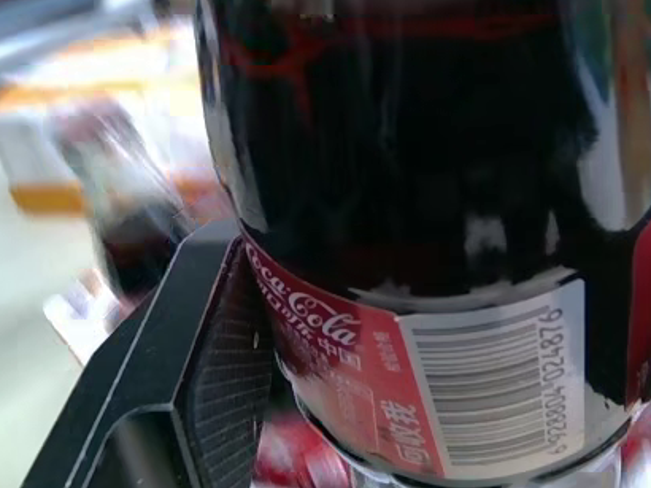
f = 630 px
what's the real distance the surface at x=275, y=337 to the surface at x=466, y=457
Answer in cm. Format: JSON
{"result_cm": 2.5}
What distance separates the surface at x=275, y=337 from the camera in cm? Format: JSON
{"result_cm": 7.7}
What's the depth to the surface at x=496, y=463 in cm? Format: JSON
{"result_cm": 6.9}
Need depth of the surface at x=356, y=339 from the camera. Answer in cm. Format: JSON
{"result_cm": 6.2}
what is distance between the surface at x=415, y=390 and the surface at x=496, y=463
Answer in cm. Format: JSON
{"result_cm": 1.4}
